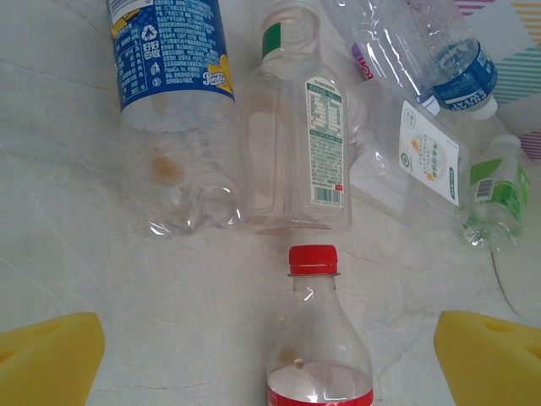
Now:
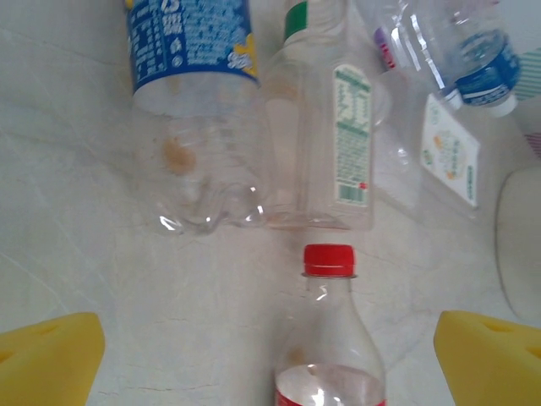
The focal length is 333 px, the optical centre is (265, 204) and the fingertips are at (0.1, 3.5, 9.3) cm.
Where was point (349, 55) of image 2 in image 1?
[322, 69]
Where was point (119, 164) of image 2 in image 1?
[111, 178]
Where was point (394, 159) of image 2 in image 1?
[372, 163]
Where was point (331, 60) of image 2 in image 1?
[305, 74]
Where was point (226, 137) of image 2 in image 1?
[204, 146]
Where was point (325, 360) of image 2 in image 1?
[314, 358]
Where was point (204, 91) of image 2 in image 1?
[182, 107]
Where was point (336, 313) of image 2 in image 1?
[323, 311]
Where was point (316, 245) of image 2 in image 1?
[300, 246]
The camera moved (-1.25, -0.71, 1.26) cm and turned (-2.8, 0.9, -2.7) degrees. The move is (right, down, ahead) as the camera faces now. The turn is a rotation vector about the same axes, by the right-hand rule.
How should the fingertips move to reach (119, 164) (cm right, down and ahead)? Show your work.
In image 1: (111, 178)
Lens distortion: small
Without the rotation = (111, 178) rotated by (2.8, -0.9, 2.7) degrees = (106, 154)
Parallax in x = 106 - 119 = -13 px
Pixels from centre = 106 - 265 = -159 px
Depth = (focal length * move right - pixels from centre * move ahead) / parallax = (333 * (-1.25) - (-159) * 1.26) / (-13) = (-416.25 - (-200.34)) / (-13) = -215.91 / (-13) = 16.6 cm
Right of the camera = (x - centre x) * depth / focal length = (119 - 265) * 16.6 / 333 = -7.3 cm
Down from the camera = (y - centre y) * depth / focal length = (164 - 204) * 16.6 / 333 = -2.0 cm
Offset = (right, down, depth) - fingertips = (-7.3, -2.0, 16.6) - (0.1, 3.5, 9.3) = (-7.4, -5.5, 7.3) cm
If I closed now, would that point be between the fingertips? no
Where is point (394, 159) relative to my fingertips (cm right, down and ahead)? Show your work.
In image 1: (372, 163)
Lens distortion: small
Without the rotation = (372, 163) rotated by (2.8, -0.9, 2.7) degrees = (369, 152)
Parallax in x = 369 - 394 = -25 px
Pixels from centre = 369 - 265 = 104 px
Depth = (focal length * move right - pixels from centre * move ahead) / parallax = (333 * (-1.25) - 104 * 1.26) / (-25) = (-416.25 - 131.04) / (-25) = -547.29 / (-25) = 21.9 cm
Right of the camera = (x - centre x) * depth / focal length = (394 - 265) * 21.9 / 333 = 8.5 cm
Down from the camera = (y - centre y) * depth / focal length = (159 - 204) * 21.9 / 333 = -3.0 cm
Offset = (right, down, depth) - fingertips = (8.5, -3.0, 21.9) - (0.1, 3.5, 9.3) = (8.4, -6.5, 12.6) cm
If I closed now, would that point be between the fingertips? no
